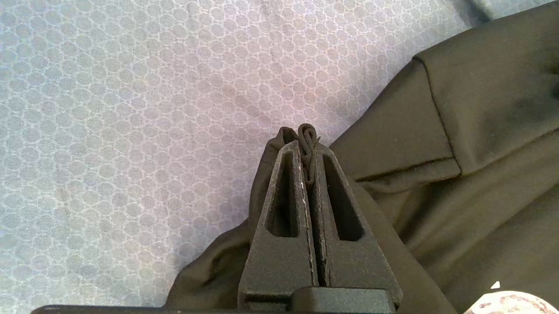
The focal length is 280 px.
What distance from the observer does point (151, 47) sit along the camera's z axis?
14.9 centimetres

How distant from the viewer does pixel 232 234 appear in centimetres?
14.5

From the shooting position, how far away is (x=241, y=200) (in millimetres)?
152

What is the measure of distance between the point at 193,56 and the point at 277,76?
0.047m

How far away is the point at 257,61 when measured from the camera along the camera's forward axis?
158mm

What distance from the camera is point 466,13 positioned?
179 mm

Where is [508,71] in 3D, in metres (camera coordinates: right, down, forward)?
(0.126, -0.050, 0.154)

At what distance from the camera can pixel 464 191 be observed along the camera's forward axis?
149mm

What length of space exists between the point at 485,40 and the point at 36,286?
0.260 m

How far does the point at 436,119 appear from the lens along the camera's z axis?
0.488ft

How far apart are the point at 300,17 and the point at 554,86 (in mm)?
147

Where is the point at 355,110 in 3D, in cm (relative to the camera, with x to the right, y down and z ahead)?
(4.4, -3.0, 16.6)

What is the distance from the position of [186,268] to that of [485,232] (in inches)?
6.32

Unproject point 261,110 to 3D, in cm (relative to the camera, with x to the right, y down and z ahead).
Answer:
(-1.0, -2.8, 15.7)

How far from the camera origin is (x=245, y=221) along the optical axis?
0.151 metres

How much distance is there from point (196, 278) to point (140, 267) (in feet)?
0.095

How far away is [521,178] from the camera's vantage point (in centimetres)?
15.4

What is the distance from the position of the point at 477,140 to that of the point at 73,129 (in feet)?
0.676
